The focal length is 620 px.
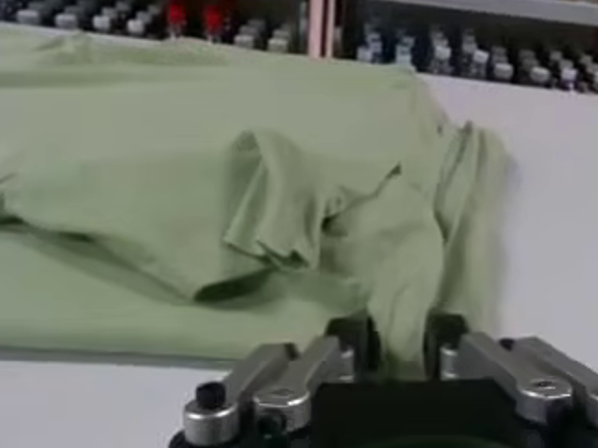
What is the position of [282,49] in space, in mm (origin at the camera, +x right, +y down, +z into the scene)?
(-29, -361, 1305)

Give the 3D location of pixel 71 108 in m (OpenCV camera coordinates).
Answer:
(-0.134, -0.069, 0.402)

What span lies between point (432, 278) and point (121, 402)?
0.426 ft

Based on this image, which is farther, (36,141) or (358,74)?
(358,74)

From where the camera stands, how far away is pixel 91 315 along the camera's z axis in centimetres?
26.4

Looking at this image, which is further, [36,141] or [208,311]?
[36,141]

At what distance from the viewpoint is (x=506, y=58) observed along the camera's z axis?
130.9 cm

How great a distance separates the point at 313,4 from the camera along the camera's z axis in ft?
3.739

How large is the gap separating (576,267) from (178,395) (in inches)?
6.87

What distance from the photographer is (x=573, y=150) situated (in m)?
0.370

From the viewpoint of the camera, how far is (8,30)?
50.5 centimetres

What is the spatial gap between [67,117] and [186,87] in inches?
3.31

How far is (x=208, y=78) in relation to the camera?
0.456m

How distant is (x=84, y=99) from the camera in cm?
41.4

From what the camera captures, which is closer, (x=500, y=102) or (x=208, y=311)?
(x=208, y=311)

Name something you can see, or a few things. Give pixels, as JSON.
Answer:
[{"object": "shirt", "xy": [93, 165]}]

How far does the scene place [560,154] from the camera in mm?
364

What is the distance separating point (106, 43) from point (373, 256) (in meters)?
0.310
